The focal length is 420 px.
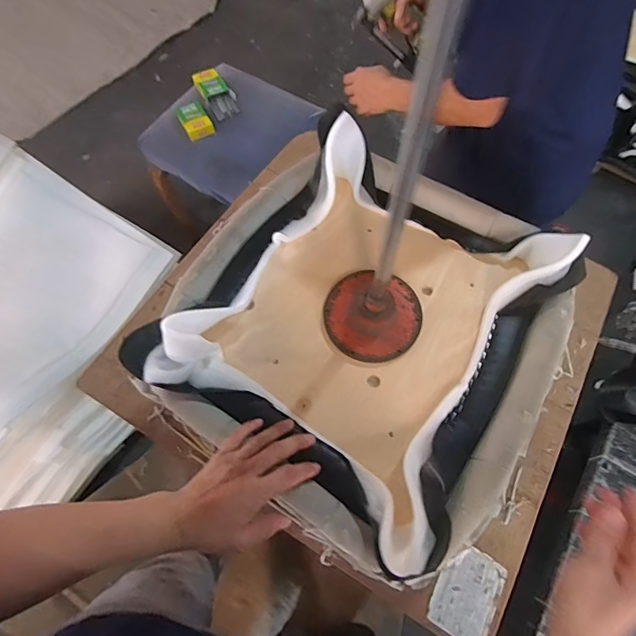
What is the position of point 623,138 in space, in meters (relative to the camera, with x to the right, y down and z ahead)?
(1.388, -0.816, 1.778)

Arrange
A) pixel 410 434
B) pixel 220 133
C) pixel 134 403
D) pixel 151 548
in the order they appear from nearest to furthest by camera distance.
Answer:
pixel 151 548 → pixel 410 434 → pixel 134 403 → pixel 220 133

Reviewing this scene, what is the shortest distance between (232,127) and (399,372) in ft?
3.277

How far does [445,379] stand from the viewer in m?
0.591

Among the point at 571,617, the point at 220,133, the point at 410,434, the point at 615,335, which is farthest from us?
the point at 220,133

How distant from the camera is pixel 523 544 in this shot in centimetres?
55.4

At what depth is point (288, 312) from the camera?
64.2cm

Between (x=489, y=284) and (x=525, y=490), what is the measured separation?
0.994 ft

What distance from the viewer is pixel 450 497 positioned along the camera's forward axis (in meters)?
0.533

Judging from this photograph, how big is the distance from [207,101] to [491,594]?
1380 millimetres

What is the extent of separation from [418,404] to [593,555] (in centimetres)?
24.9

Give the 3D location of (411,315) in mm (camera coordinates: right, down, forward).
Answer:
(142, -4, 624)

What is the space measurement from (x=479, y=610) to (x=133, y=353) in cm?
54.6

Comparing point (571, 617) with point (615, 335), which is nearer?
point (571, 617)

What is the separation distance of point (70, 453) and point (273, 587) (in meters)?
0.683

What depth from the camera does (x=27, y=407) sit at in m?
1.036

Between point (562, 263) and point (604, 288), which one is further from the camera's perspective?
point (604, 288)

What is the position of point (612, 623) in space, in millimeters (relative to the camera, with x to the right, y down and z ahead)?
(266, 274, 374)

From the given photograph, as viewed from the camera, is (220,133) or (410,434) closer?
(410,434)

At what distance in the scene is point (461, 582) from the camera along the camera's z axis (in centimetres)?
54.5

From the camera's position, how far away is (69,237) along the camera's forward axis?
1350mm

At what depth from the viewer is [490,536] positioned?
22.36 inches

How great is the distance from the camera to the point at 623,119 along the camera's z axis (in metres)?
1.737
